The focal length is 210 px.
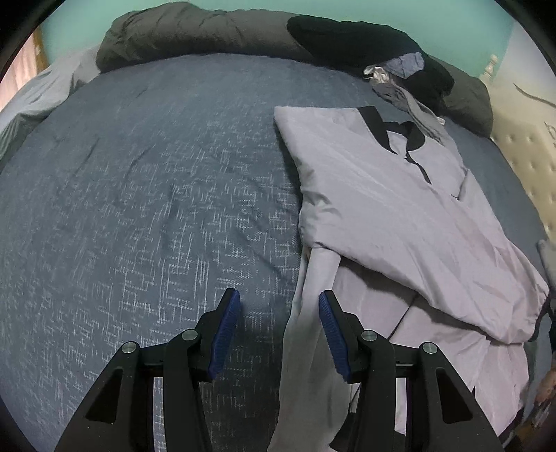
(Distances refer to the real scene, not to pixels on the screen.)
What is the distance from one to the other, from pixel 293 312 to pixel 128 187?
209 mm

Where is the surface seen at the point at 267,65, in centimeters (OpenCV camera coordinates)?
(-3.4, -45.8, 44.2)

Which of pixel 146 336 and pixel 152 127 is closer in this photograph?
pixel 146 336

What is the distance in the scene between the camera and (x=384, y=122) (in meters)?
0.385

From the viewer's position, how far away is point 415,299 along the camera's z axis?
0.534ft

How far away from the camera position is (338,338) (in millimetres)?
80

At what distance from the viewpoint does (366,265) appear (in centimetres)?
15.5

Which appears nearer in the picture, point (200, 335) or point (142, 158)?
point (200, 335)

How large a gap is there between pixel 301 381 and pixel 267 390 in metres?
0.025

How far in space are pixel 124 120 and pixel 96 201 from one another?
0.623ft

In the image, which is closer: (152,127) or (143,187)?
(143,187)

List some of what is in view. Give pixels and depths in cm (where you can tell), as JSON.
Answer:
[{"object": "grey pillow", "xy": [195, 35]}, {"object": "blue bedspread", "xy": [146, 195], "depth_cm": 18.4}, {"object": "lavender shirt", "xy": [393, 209]}]

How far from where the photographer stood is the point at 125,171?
19.9 cm

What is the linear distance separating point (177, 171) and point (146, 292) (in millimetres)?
131

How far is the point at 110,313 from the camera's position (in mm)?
122

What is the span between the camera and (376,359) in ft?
0.201

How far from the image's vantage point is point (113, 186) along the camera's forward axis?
187 millimetres

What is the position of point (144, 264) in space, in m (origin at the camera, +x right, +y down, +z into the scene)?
(-0.110, 0.023, 0.148)
